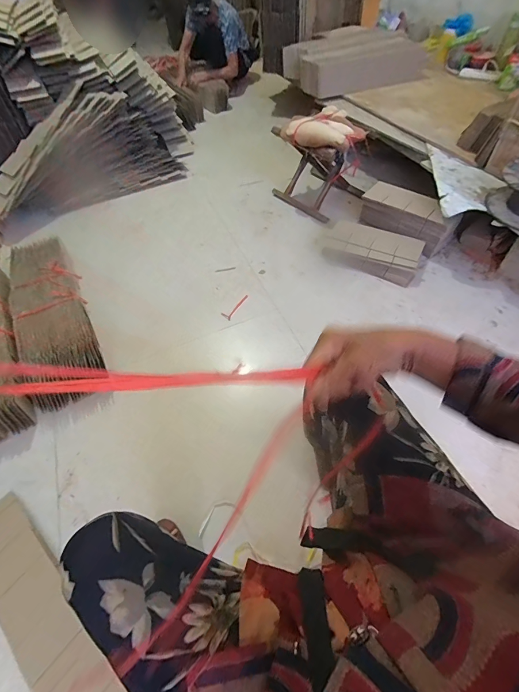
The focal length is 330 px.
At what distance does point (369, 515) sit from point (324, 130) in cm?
133.0

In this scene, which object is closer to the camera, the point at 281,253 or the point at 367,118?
the point at 281,253

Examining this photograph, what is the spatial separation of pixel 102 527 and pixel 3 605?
55.4 cm

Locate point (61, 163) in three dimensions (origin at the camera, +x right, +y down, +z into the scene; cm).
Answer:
(-88.4, -81.5, 147.3)

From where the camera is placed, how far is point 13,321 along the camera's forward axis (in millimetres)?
1038

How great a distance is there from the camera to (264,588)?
1.321 feet

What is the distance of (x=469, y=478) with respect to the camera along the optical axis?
2.694ft

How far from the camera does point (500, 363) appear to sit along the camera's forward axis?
0.318m

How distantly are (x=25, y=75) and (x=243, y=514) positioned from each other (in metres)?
1.911

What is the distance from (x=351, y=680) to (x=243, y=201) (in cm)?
163.0

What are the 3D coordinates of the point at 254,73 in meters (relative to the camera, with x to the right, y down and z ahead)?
(-0.034, -1.901, 2.298)

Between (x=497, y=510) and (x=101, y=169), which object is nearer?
(x=497, y=510)

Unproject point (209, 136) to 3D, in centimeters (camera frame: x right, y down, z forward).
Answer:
(-29.6, -123.4, 193.7)

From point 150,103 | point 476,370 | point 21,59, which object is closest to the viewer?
point 476,370

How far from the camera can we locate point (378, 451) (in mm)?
439

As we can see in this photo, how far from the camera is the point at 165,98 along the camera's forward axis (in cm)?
166.8

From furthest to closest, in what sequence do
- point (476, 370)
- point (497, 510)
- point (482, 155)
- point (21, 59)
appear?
point (21, 59), point (482, 155), point (497, 510), point (476, 370)

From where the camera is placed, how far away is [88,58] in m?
1.450

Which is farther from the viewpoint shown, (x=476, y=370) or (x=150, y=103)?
(x=150, y=103)

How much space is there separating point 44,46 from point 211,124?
35.53 inches

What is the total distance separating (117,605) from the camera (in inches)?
13.84

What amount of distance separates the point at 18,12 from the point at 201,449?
6.001 ft

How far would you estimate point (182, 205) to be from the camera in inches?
60.87
